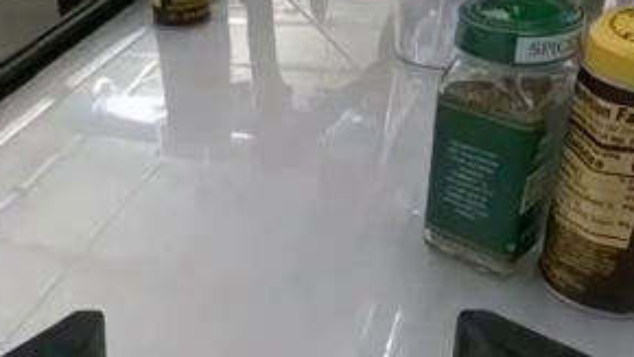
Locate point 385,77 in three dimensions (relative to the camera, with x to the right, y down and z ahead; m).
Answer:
(0.043, -0.066, 0.484)

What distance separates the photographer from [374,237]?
336 millimetres

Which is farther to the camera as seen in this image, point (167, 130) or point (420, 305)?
point (167, 130)

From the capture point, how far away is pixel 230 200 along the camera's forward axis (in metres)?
0.36

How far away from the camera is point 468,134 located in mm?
286

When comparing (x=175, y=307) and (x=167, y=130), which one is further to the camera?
(x=167, y=130)

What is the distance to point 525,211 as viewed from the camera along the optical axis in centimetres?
29.8

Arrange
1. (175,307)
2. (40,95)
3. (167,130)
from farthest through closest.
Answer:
1. (40,95)
2. (167,130)
3. (175,307)

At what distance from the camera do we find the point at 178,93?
47.6 cm

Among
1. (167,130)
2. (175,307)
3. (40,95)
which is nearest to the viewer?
(175,307)

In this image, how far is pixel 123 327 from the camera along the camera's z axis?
0.935 ft

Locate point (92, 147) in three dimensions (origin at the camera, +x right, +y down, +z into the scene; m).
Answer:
(-0.135, -0.018, 0.413)

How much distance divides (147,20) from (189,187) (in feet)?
0.90

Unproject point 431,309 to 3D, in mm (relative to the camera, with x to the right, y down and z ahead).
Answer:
(46, 54, 296)

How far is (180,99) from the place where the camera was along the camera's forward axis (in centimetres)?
46.6

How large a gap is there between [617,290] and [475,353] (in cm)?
21.0

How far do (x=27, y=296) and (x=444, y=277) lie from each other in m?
0.18

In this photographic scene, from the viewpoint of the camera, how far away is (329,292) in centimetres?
30.5

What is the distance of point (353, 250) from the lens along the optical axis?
0.33m

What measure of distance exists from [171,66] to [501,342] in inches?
17.69

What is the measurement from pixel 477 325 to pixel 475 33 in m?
0.18

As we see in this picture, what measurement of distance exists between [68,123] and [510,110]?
0.28 m
